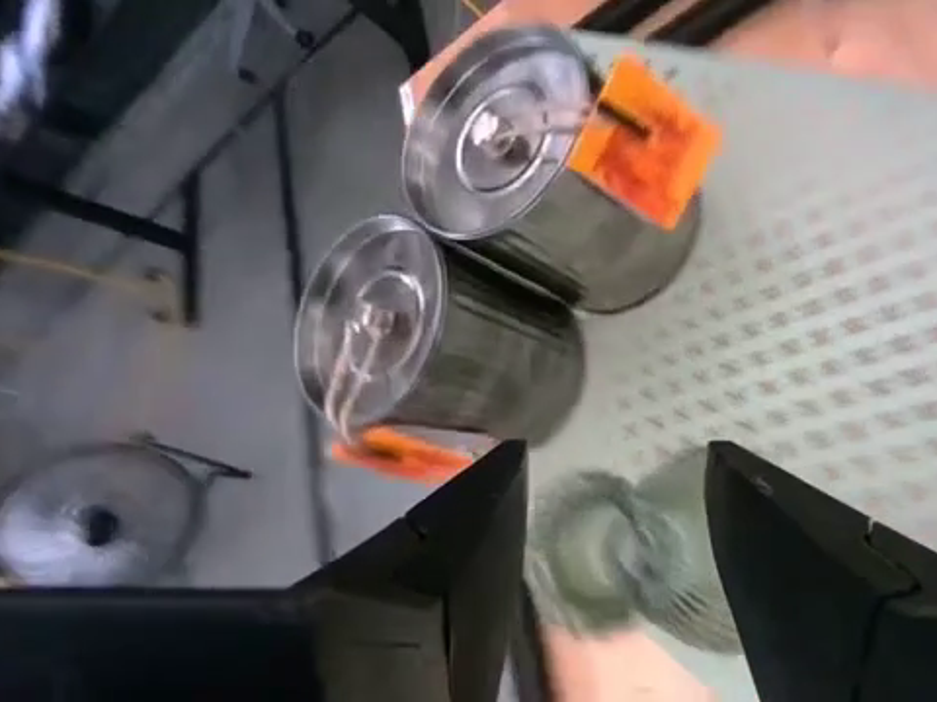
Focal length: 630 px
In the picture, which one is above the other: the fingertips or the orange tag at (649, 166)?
the orange tag at (649, 166)
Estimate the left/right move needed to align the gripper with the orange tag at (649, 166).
right by 18 mm
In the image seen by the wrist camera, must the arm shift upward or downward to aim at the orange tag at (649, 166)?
up
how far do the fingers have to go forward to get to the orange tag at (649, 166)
109 mm
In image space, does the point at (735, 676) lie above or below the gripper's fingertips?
below
